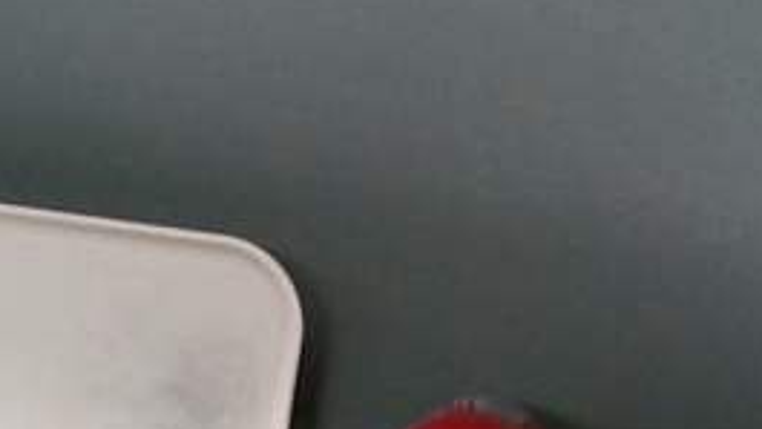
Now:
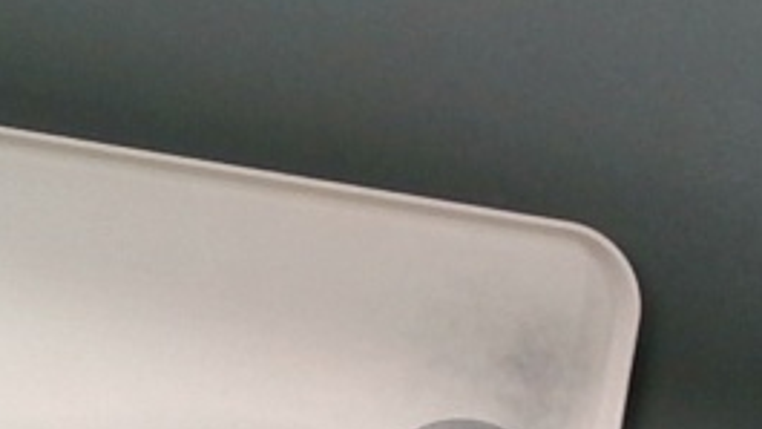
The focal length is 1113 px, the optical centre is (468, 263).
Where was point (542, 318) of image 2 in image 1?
[205, 340]
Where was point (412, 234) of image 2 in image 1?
[64, 252]
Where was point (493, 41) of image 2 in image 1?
[149, 36]
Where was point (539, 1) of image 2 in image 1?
out of view
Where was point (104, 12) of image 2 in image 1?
out of view
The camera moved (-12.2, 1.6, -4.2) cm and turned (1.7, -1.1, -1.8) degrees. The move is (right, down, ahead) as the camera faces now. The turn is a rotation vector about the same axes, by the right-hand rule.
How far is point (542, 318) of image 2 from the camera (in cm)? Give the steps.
Match in image 1: (205, 340)
Lens distortion: small
With the camera's turn undone = (205, 340) rotated by (-1.7, 1.1, 1.8) degrees = (224, 365)
Disparity in x = 224 - 542 = -318 px
Pixels from centre = 224 - 468 = -244 px
Depth = (focal length * move right - pixels from centre * move ahead) / disparity = (1113 * (-12.2) - (-244) * (-4.2)) / (-318) = (-13578.6 - 1024.8) / (-318) = -14603.4 / (-318) = 45.9 cm
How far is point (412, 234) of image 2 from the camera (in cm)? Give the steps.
Match in image 1: (64, 252)
Lens distortion: small
With the camera's turn undone = (64, 252) rotated by (-1.7, 1.1, 1.8) degrees = (88, 273)
Disparity in x = 88 - 412 = -324 px
Pixels from centre = 88 - 468 = -380 px
Depth = (focal length * move right - pixels from centre * move ahead) / disparity = (1113 * (-12.2) - (-380) * (-4.2)) / (-324) = (-13578.6 - 1596) / (-324) = -15174.6 / (-324) = 46.8 cm
